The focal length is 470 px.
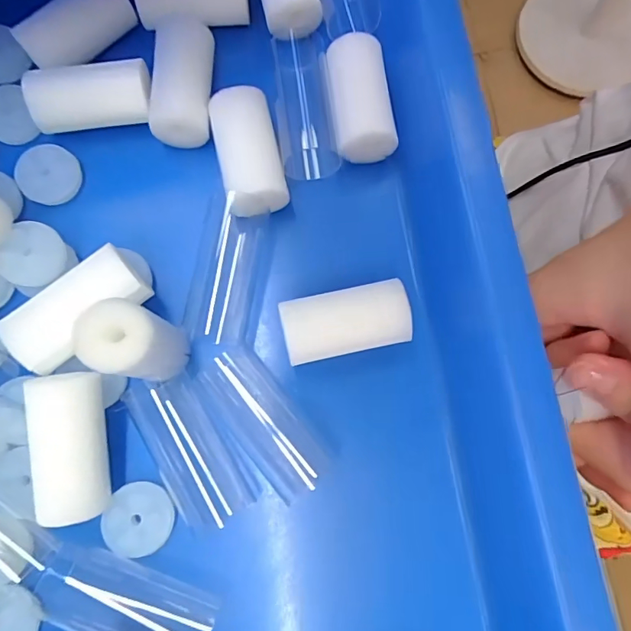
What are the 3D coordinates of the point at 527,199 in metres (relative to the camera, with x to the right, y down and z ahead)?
(0.187, -0.103, 0.413)

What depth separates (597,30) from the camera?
1058 mm

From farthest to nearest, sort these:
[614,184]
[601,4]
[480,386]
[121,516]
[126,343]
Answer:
[601,4]
[614,184]
[480,386]
[121,516]
[126,343]

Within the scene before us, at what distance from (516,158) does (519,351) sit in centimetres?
33.7

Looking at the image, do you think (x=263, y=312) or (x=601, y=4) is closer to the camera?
(x=263, y=312)

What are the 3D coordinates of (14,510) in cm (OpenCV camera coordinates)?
(-9.1, 5.9, 14.2)

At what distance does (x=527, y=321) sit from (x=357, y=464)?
0.253 ft

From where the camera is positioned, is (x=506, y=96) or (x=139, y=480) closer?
(x=139, y=480)

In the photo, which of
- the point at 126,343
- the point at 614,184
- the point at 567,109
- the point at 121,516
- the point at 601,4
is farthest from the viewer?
the point at 567,109

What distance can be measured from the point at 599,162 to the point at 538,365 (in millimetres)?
289

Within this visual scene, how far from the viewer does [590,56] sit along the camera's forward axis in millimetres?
1092

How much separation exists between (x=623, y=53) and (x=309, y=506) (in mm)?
1352

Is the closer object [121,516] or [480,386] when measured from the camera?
[121,516]

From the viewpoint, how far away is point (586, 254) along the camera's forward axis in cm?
18.0

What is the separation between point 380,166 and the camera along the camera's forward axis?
17.4cm

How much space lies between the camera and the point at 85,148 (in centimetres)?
17.3

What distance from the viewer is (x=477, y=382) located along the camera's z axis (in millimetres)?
163

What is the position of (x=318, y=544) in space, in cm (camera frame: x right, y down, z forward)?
(0.1, 7.5, 15.3)

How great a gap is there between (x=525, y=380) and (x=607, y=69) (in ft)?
4.192

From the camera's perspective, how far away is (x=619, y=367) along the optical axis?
154 millimetres

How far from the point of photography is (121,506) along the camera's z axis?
0.143 metres

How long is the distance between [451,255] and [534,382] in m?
0.052

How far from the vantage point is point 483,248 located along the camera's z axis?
6.63 inches
